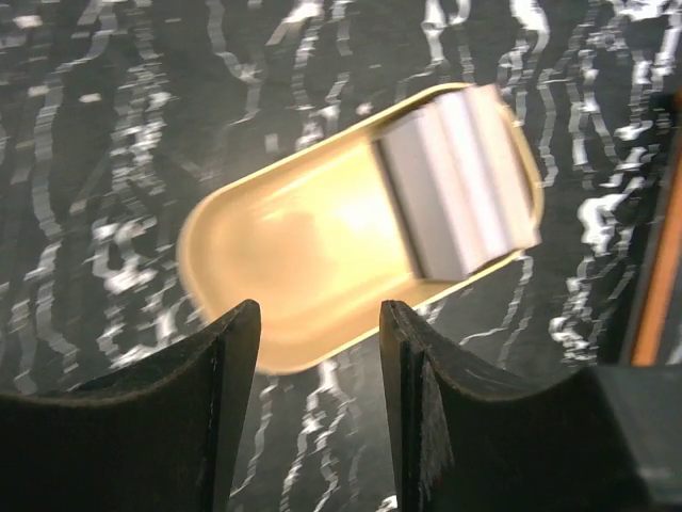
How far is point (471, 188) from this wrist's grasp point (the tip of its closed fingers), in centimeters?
10.5

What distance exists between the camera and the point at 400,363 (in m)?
0.112

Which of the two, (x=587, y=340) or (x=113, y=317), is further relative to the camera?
(x=587, y=340)

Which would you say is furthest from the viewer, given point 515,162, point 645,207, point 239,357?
point 645,207

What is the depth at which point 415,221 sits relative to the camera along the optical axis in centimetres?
23.8

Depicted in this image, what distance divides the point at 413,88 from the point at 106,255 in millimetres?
208

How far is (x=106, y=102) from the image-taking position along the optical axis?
0.233m

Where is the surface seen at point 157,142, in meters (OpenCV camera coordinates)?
(-0.106, -0.067, 0.238)

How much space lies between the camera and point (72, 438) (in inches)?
1.89

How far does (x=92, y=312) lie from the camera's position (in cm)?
24.2

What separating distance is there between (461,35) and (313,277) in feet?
0.572

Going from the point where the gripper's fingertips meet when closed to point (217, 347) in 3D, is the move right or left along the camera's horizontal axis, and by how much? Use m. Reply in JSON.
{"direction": "left", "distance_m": 0.021}

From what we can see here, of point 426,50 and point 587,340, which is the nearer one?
point 426,50

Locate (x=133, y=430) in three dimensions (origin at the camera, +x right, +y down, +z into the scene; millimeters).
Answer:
(-28, 23, 56)

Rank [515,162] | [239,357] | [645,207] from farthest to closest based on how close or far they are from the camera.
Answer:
[645,207], [515,162], [239,357]

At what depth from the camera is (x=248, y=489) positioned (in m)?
0.266

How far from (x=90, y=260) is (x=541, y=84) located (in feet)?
0.974

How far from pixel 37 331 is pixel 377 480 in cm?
22.9

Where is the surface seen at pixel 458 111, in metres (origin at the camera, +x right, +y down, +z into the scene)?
(0.057, -0.072, 0.202)

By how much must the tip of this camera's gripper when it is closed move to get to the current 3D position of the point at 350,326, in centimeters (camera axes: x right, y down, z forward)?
(1.3, 2.2, 9.1)

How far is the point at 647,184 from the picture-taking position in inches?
11.15

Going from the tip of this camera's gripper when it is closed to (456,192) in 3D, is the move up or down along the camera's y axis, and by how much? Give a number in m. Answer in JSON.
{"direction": "up", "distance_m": 0.050}

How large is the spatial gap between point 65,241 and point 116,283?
36mm

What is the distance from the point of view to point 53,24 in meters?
0.225

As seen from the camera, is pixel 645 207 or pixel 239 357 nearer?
pixel 239 357

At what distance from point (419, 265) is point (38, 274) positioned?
22.0 centimetres

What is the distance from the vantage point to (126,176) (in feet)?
0.781
